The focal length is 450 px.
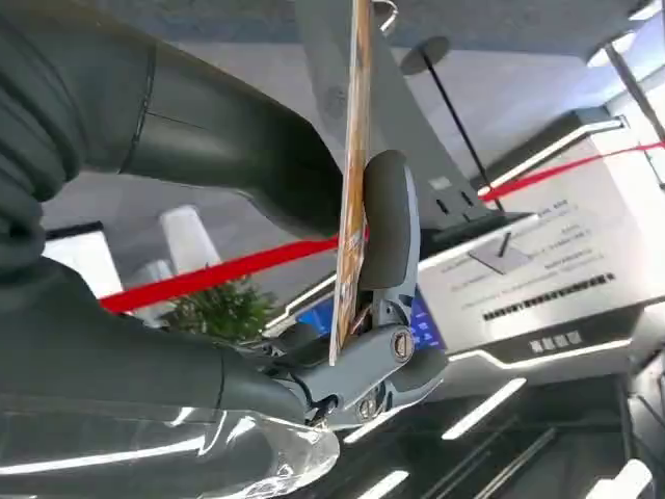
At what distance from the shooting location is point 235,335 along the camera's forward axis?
284.1cm

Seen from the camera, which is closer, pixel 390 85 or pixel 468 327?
pixel 390 85

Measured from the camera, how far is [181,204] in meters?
2.809

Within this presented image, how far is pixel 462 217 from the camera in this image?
3.709ft

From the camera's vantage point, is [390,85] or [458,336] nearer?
[390,85]

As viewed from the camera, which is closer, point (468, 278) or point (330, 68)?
point (330, 68)

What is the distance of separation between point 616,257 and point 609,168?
96.4 centimetres

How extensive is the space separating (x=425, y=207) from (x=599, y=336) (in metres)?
4.984

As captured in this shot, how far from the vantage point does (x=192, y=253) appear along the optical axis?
280.7 centimetres

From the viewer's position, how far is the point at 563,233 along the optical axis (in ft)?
16.724

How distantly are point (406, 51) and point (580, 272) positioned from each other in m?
3.988

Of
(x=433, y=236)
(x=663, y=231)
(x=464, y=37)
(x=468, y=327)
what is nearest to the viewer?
(x=433, y=236)

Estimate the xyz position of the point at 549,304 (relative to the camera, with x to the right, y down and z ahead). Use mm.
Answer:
(2673, 674, 5395)

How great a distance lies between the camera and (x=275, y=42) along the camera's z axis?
1731 mm

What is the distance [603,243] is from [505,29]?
10.998ft

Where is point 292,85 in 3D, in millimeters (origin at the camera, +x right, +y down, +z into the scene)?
(-180, -748, 2068)

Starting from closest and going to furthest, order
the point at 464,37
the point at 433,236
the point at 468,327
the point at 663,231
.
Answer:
the point at 433,236
the point at 464,37
the point at 663,231
the point at 468,327

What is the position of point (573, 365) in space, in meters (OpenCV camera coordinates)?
(2.951, 1.422, 5.333)

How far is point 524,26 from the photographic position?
2484 millimetres

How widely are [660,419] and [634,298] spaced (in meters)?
2.864

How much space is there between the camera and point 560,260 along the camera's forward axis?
5183 millimetres

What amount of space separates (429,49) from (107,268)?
2.068m

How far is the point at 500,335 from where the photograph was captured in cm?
601.1
